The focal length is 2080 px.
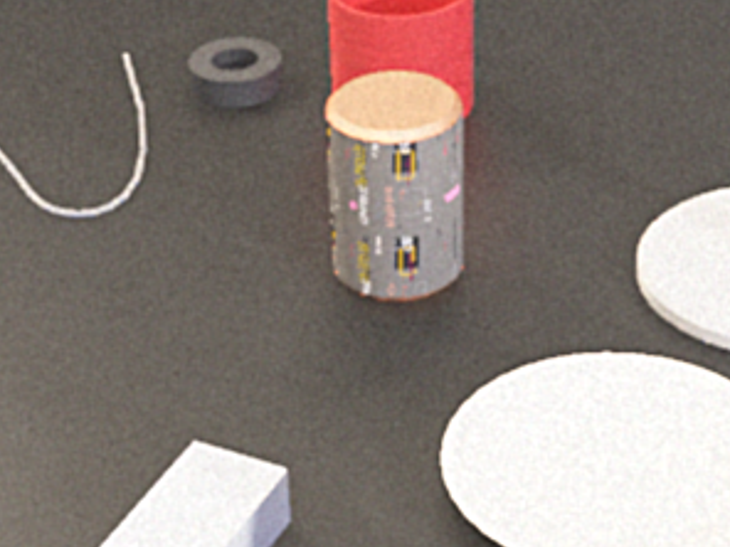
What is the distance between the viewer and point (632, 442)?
1.056m

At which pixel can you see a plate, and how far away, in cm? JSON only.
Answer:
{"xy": [620, 464], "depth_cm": 104.2}

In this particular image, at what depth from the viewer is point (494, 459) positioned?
1.039 meters

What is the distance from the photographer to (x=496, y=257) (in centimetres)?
120.7

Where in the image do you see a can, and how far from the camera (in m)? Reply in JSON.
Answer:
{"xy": [395, 186], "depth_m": 1.127}

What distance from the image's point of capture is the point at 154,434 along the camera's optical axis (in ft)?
3.541

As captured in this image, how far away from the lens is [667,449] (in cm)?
105.0

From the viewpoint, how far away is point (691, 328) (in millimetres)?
1131

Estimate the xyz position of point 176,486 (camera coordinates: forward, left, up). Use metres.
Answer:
(0.993, 0.091, -0.103)

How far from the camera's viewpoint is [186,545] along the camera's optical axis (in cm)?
95.7

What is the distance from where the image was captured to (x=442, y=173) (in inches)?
44.66
